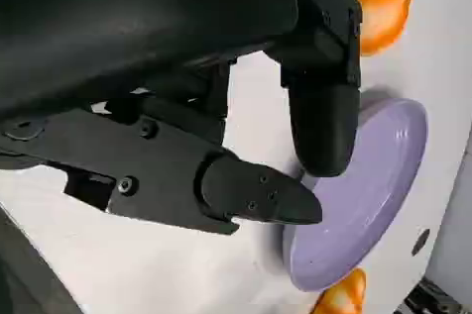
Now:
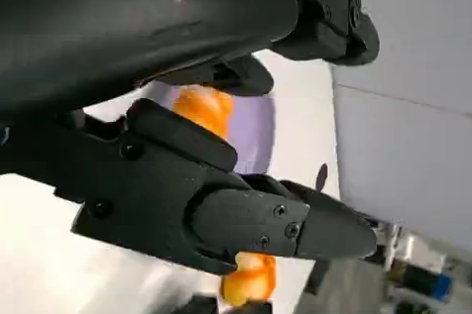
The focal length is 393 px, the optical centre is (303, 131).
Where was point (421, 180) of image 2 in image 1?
out of view
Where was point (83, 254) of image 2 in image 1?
[230, 244]
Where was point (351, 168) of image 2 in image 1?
[451, 242]
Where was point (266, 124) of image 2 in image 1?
[408, 174]
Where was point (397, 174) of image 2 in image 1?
out of view
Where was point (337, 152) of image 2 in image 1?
[442, 220]
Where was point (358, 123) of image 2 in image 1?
out of view
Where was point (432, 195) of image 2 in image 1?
out of view
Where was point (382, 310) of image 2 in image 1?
out of view
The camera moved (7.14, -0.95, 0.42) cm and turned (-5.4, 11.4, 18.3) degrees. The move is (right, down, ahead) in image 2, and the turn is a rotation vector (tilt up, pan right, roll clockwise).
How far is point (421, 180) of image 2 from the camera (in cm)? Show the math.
In image 1: out of view, so can't triangulate
Estimated depth ~ 68.6 cm
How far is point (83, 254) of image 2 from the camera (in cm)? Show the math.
In image 1: (230, 244)
Lens distortion: small
Corrected for the turn = (230, 244) rotated by (5.4, -11.4, -18.3) degrees = (185, 240)
Disparity in x = 185 - 83 = 102 px
Pixels from centre = 185 - 303 = -118 px
Depth = (focal length * move right - pixels from centre * move ahead) / disparity = (393 * 7.14 - (-118) * 0.42) / 102 = (2806.02 - (-49.56)) / 102 = 2855.58 / 102 = 28.0 cm
